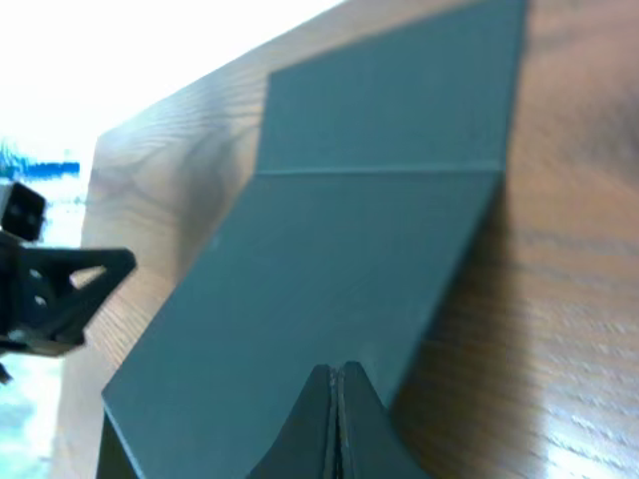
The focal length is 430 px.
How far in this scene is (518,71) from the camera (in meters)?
0.164

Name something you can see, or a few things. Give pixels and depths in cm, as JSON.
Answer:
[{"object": "container", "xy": [349, 253], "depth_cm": 19.9}]

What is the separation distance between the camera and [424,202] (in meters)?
0.185

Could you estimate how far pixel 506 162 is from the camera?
16.3cm

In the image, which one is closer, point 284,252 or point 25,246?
point 284,252

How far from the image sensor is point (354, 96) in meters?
0.240

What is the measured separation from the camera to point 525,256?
0.154 meters

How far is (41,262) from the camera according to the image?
0.314 m

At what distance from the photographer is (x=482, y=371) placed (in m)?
0.161

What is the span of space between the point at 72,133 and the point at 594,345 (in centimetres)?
115.5

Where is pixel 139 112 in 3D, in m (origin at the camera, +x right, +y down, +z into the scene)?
(-0.259, -0.183, 0.625)

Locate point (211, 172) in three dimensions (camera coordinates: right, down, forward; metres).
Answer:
(-0.096, -0.060, 0.387)

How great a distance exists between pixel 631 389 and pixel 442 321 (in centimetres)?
6.9

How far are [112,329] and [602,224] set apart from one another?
23.71 inches

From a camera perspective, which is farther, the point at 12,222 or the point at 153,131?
the point at 153,131

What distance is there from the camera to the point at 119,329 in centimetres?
56.8

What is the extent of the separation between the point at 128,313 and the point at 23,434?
755 mm

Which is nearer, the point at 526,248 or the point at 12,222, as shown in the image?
the point at 526,248
